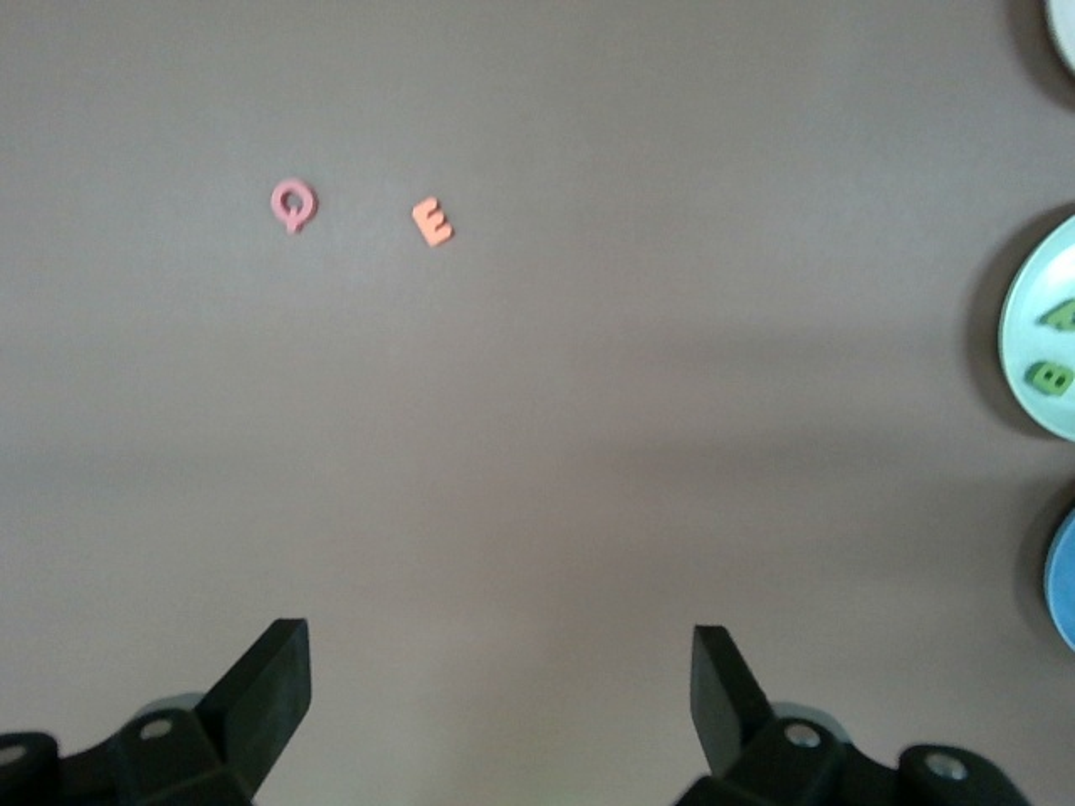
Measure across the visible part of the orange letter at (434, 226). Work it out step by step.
Actual size ≈ 3.6 cm
Endpoints: (420, 201), (443, 242)
Apparent size = √((443 - 420)² + (242 - 201)²) = 47 px
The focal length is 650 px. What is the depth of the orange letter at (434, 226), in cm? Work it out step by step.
Distance = focal length · actual size / apparent size = 650 · 3.6 / 47 = 49.8 cm
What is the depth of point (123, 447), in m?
0.553
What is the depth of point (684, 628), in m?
0.585
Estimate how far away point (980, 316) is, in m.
0.530
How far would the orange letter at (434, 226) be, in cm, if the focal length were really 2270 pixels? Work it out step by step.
Distance = focal length · actual size / apparent size = 2270 · 3.6 / 47 = 173.9 cm
